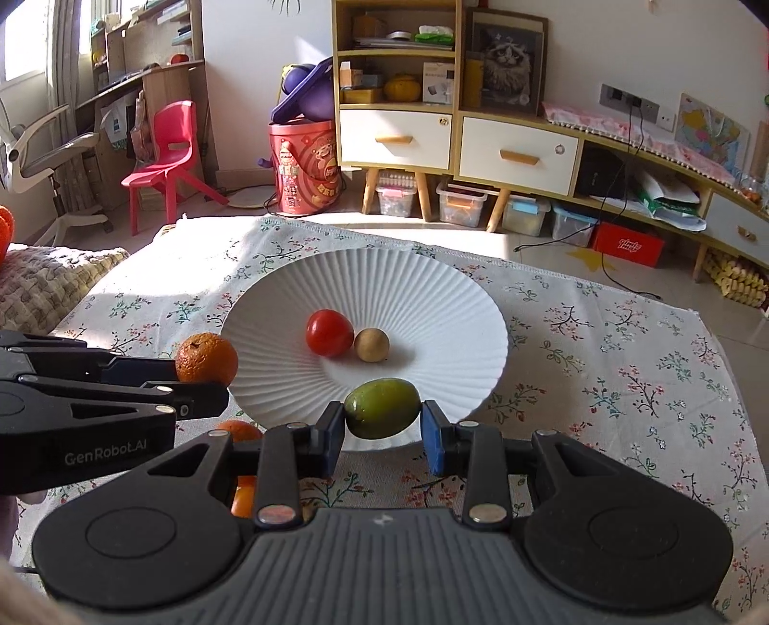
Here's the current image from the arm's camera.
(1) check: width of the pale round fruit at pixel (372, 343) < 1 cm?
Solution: No
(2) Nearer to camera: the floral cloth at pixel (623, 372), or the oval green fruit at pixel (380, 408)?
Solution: It's the oval green fruit.
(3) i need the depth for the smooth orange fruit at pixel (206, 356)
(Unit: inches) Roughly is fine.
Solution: Its depth is about 7 in.
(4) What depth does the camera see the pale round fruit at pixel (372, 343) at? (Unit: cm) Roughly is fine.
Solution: It's 26 cm away.
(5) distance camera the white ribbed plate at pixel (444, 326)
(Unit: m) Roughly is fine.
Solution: Close to 0.28 m.
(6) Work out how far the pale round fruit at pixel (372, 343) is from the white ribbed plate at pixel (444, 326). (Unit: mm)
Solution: It's about 61 mm.
